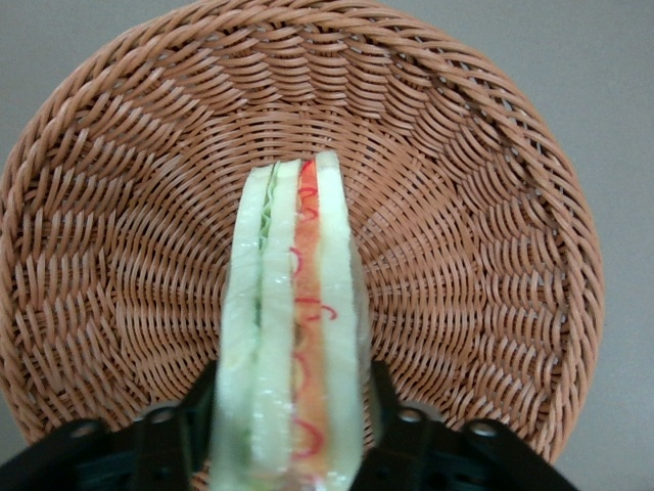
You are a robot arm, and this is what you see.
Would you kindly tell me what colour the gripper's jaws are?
The gripper's jaws are black.
Please verify whether the lens is less than 50 centimeters from the basket weave @ [460, 235]. Write 1 for yes and 0 for no.
1
Measure the spot at [322, 91] to the sandwich @ [291, 307], straight line.
11.7 centimeters.
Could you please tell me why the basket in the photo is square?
Actually, the basket appears to be round rather than square.
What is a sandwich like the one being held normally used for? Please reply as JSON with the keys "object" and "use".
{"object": "sandwich", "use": "eating as a meal or snack"}
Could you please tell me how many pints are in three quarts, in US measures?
There are six pints in three quarts.
Along the viewing direction, how far away is the sandwich @ [291, 307]?
14.9 centimeters.
